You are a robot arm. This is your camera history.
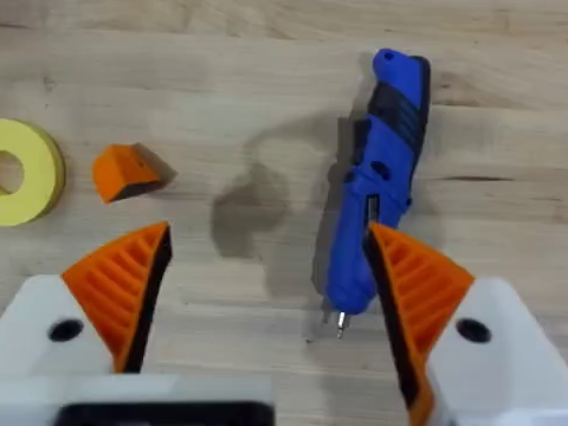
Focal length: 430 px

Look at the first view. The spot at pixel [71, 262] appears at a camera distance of 0.37 m.
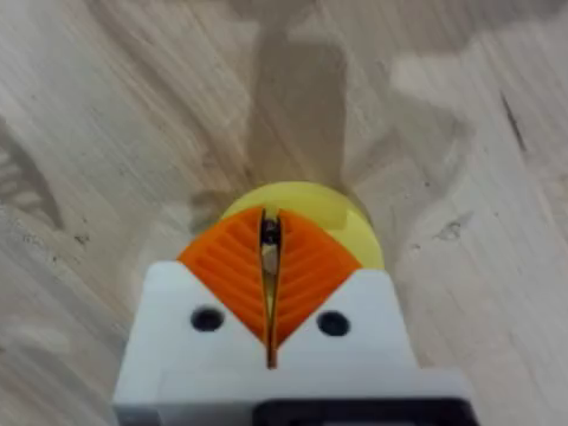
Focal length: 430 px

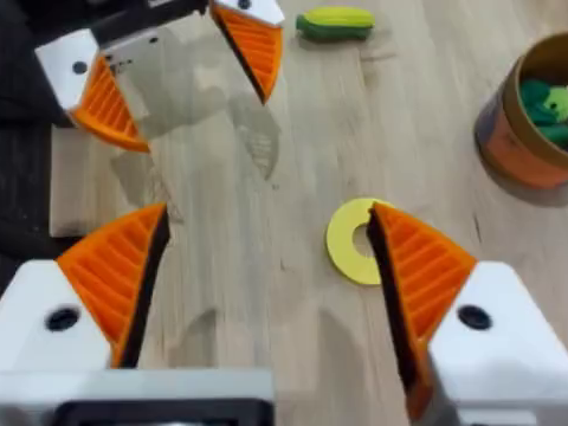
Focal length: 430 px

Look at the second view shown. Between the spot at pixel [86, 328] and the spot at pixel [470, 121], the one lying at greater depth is the spot at pixel [86, 328].
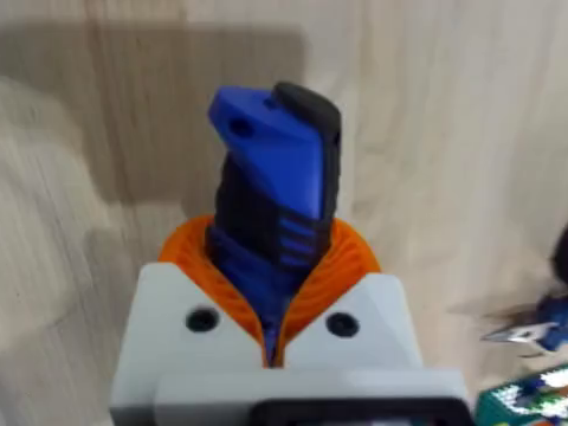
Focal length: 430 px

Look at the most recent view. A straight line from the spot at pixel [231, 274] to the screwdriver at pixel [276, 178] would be 0.04 m long.
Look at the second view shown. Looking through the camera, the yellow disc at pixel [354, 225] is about 0.20 m away.
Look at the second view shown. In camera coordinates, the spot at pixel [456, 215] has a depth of 0.22 m.
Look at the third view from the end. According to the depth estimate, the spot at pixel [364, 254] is 0.20 m from the camera.
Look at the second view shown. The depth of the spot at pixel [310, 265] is 0.17 m.
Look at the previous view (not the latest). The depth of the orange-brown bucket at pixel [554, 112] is 0.46 m.
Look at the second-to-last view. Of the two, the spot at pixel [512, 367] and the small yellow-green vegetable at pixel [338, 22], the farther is the small yellow-green vegetable at pixel [338, 22].
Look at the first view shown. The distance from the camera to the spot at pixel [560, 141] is 0.37 m.
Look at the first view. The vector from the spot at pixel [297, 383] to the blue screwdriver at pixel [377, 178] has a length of 0.20 m.
